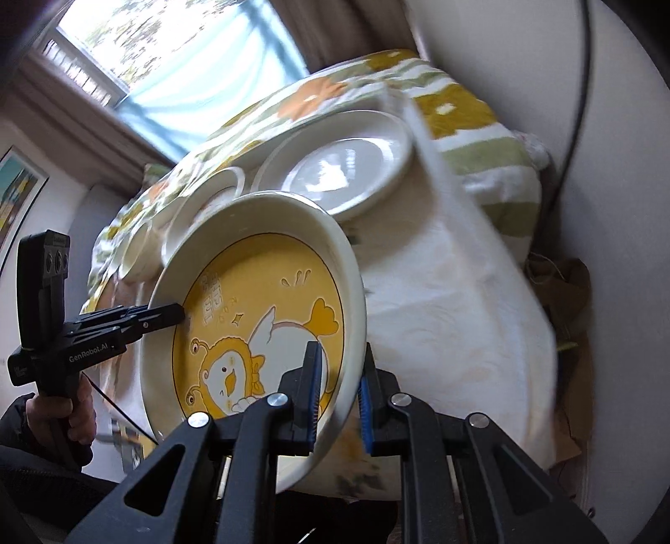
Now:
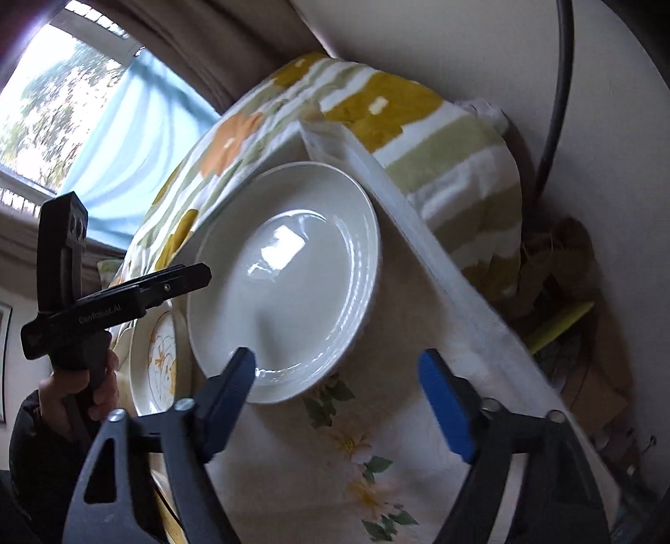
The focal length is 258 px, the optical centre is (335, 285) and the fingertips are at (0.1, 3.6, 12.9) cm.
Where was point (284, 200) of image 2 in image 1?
[351, 132]
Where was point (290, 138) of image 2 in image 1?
[368, 96]
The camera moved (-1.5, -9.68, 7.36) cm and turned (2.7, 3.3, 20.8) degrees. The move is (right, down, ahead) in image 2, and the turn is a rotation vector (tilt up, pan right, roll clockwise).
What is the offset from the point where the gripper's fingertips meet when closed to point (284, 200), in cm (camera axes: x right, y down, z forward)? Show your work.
Match in image 1: (351, 132)
Lens distortion: too large to triangulate
Estimated depth: about 19.3 cm
Right of the camera: about -4.0 cm
Down from the camera: about -6.7 cm
Offset = (right, down, depth) - fingertips = (-4.0, -6.7, 19.3) - (0.1, 3.6, 12.9) = (-4.1, -10.3, 6.4) cm
Between the fingers? no
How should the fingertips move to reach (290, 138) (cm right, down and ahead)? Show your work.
Match in image 1: (368, 96)
Lens distortion: too large to triangulate
Estimated depth: about 18.4 cm
Right of the camera: about -3.7 cm
Down from the camera: about -12.0 cm
Offset = (right, down, depth) - fingertips = (-3.7, -12.0, 18.4) - (0.1, 3.6, 12.9) = (-3.8, -15.6, 5.5) cm
Between the fingers? no
